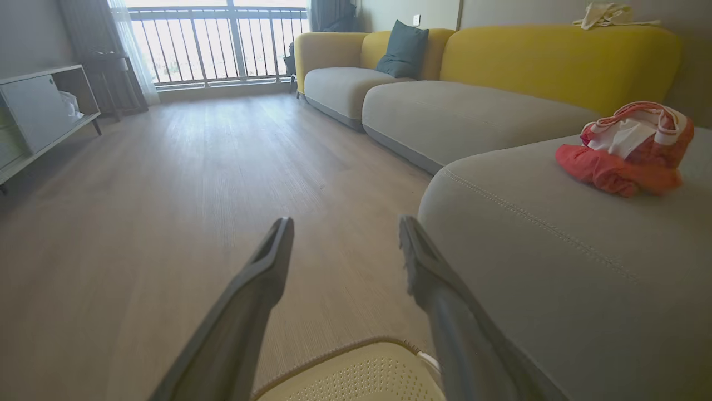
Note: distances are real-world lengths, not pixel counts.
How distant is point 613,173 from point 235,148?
170.7 cm

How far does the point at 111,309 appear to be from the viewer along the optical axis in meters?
0.687

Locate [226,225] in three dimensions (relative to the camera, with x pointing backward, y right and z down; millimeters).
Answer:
(-1000, -468, 123)

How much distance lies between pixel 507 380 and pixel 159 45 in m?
3.593

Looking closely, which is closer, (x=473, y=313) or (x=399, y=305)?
(x=473, y=313)

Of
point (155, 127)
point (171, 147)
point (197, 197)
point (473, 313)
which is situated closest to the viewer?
point (473, 313)

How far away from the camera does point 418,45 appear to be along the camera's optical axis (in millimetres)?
1780

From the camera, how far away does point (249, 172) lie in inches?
54.13

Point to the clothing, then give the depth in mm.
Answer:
[623,153], 414 mm

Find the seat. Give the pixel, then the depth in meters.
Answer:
(557, 257), 0.395 meters

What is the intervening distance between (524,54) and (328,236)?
1.232 m

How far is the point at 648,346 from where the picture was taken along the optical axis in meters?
0.299

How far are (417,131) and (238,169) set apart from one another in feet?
3.009

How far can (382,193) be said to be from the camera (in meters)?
1.189

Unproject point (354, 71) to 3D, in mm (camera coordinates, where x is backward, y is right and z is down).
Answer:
(-2133, 0, -946)

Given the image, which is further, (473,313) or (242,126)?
(242,126)

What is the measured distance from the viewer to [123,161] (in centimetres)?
150.4

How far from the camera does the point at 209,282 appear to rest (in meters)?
0.767

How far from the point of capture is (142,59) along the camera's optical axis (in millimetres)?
2524
